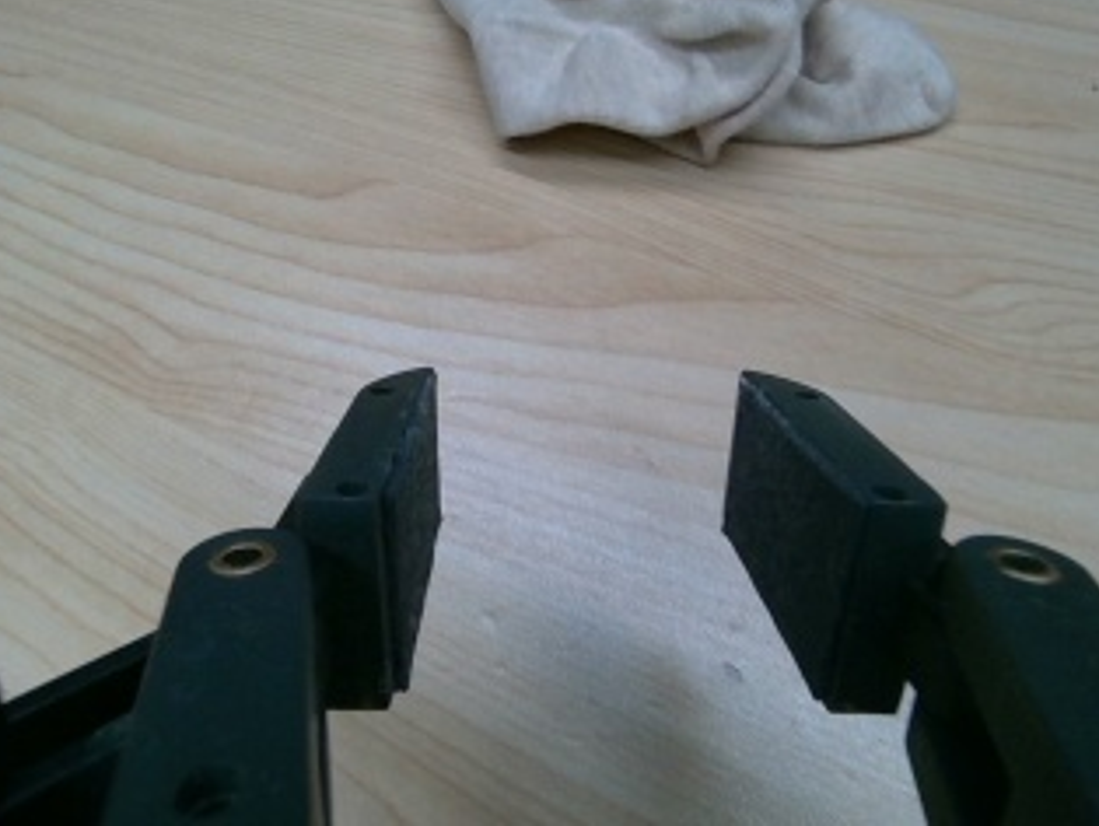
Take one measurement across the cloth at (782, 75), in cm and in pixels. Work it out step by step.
Actual size ≈ 12.9 cm
Edge pixels: (481, 75), (950, 75)
Apparent size = 950 - 481 = 469 px
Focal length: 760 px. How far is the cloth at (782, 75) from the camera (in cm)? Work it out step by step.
Distance = focal length * actual size / apparent size = 760 * 12.9 / 469 = 20.9 cm
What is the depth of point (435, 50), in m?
0.241
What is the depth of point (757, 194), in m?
0.195
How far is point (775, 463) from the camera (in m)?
0.089
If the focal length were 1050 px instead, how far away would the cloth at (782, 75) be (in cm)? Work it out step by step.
Distance = focal length * actual size / apparent size = 1050 * 12.9 / 469 = 28.9 cm
